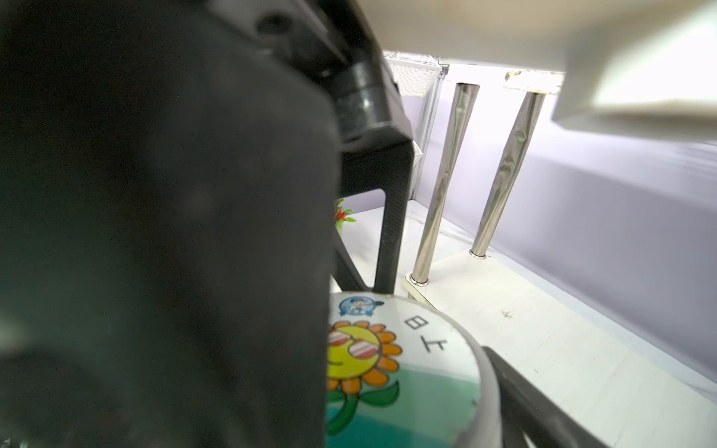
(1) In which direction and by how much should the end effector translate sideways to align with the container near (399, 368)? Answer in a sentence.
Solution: Seen from the wrist camera, the container near (399, 368) is offset from the fingertips by 1.2 cm right.
